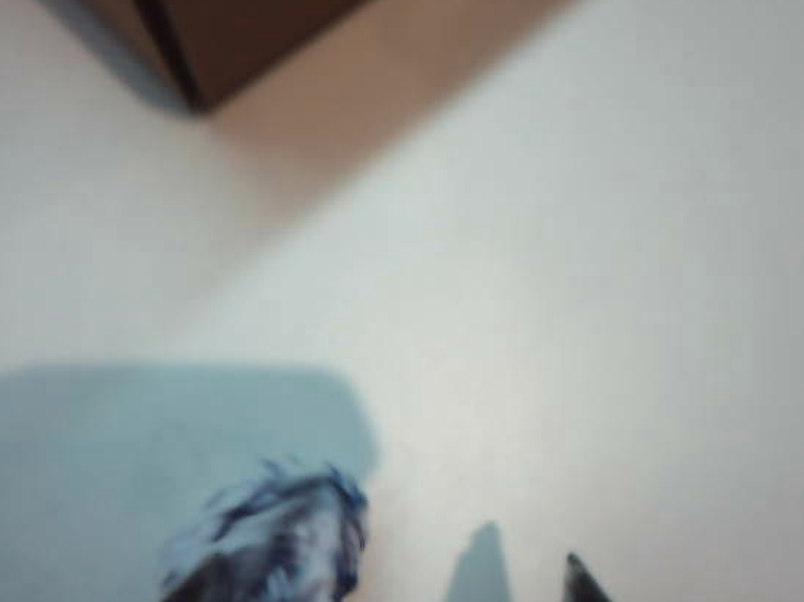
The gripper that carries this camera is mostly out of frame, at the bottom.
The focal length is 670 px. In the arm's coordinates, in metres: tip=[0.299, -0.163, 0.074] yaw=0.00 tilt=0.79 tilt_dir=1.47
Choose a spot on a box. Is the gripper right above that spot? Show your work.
Box: pixel (208, 19)
Where the gripper would land: (390, 557)
Offset right in the picture ≈ -0.039 m
Offset up in the picture ≈ 0.097 m
Picture right, in the arm's axes = (cos(yaw), sin(yaw)) = (cos(0.00), sin(0.00)) = (1.000, 0.000)
Picture up, in the arm's axes = (-sin(yaw), cos(yaw)) = (0.000, 1.000)
Move = offset right × picture right + offset up × picture up = -0.039 × (1.000, 0.000) + 0.097 × (0.000, 1.000) = (-0.039, 0.097) m
Target = tip + move = (0.299, -0.163) + (-0.039, 0.097) = (0.260, -0.066) m
Length of the move = √((-0.039)² + 0.097²) = 0.105 m
Lined up (within 0.02 m)? 0.105 ≥ 0.02, so no
